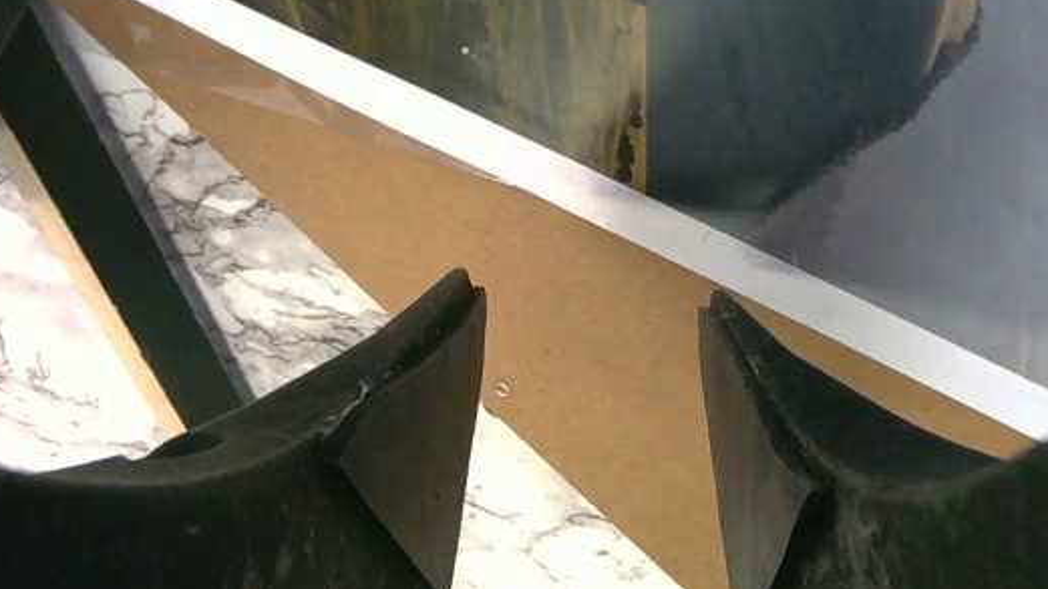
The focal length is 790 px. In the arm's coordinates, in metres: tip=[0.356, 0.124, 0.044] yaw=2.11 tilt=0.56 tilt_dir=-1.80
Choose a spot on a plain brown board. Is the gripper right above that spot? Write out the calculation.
Plain brown board: at (634, 320)
Where the gripper would land: (642, 242)
Offset right in the image ≈ -0.003 m
Offset up in the image ≈ -0.022 m
Image right, in the arm's axes = (cos(yaw), sin(yaw)) = (cos(2.11), sin(2.11)) = (-0.513, 0.858)
Image up, in the arm's axes = (-sin(yaw), cos(yaw)) = (-0.858, -0.513)
Move = offset right × image right + offset up × image up = -0.003 × (-0.513, 0.858) + (-0.022) × (-0.858, -0.513) = (0.020, 0.009) m
Target = tip + move = (0.356, 0.124) + (0.020, 0.009) = (0.376, 0.133) m
Length of the move = √(0.020² + 0.009²) = 0.022 m
Lined up (within 0.02 m)? 0.022 ≥ 0.02, so no
